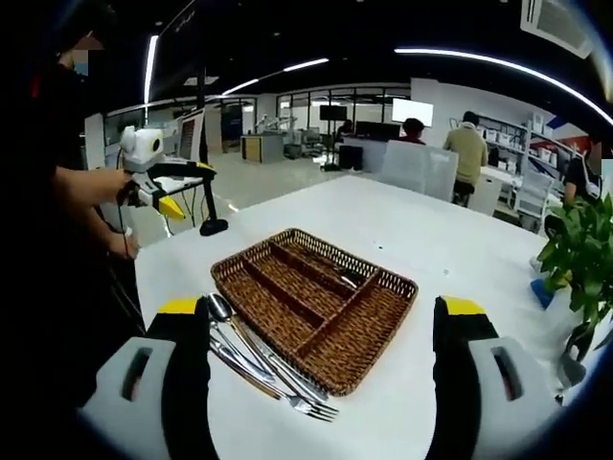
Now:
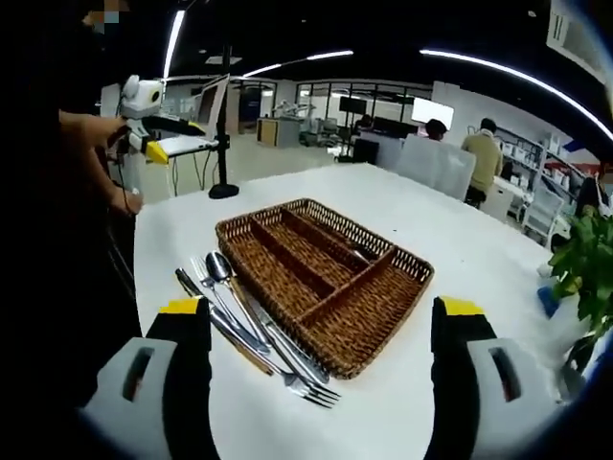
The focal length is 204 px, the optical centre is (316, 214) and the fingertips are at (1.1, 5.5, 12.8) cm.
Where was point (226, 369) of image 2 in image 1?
[238, 396]
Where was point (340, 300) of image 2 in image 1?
[331, 326]
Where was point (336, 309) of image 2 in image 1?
[328, 335]
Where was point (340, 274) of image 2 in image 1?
[330, 301]
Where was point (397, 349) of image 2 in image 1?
[387, 364]
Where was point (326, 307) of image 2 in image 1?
[318, 336]
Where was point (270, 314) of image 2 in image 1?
[271, 347]
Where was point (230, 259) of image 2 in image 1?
[228, 299]
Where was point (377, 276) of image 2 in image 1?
[365, 299]
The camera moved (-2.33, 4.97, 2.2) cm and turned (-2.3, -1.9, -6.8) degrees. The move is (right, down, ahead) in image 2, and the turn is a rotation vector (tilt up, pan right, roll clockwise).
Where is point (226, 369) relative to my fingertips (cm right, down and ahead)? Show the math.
Same point in image 1: (238, 396)
Lens distortion: too large to triangulate
Depth: about 17.5 cm
Right of the camera: about -11.0 cm
Down from the camera: about 19.0 cm
Offset = (right, down, depth) - fingertips = (-11.0, 19.0, 17.5) - (1.1, 5.5, 12.8) = (-12.1, 13.5, 4.7) cm
Would the fingertips close on that exact spot? no
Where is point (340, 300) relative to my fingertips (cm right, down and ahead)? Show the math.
Same point in image 1: (331, 326)
Lens distortion: too large to triangulate
Depth: about 28.4 cm
Right of the camera: about 3.6 cm
Down from the camera: about 12.9 cm
Offset = (right, down, depth) - fingertips = (3.6, 12.9, 28.4) - (1.1, 5.5, 12.8) = (2.5, 7.4, 15.6) cm
Would the fingertips close on that exact spot? no
